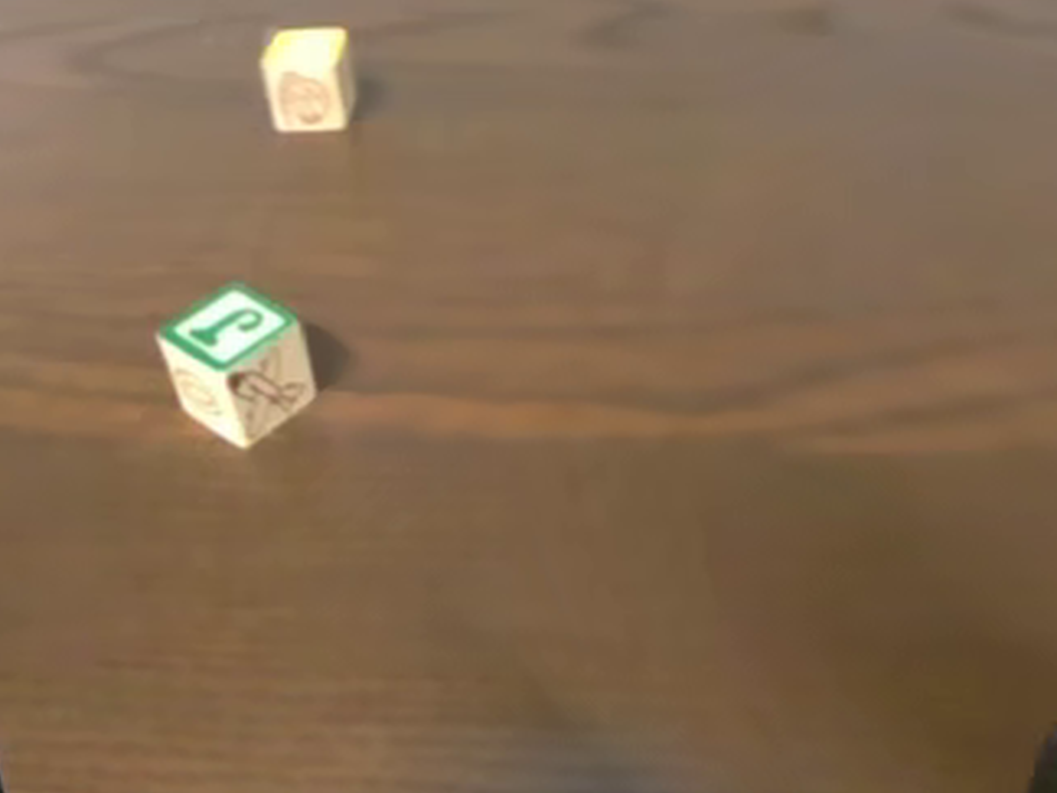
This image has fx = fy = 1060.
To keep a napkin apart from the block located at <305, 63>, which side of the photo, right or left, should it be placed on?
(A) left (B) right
B
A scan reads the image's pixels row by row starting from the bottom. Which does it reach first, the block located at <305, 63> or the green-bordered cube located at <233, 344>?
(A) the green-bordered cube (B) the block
A
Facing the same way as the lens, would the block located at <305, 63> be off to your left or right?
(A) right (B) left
B
